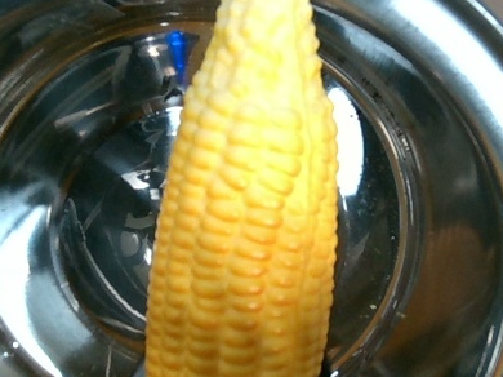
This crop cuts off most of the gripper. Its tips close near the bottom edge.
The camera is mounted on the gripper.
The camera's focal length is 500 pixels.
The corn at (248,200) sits 7.9cm from the gripper's fingertips.
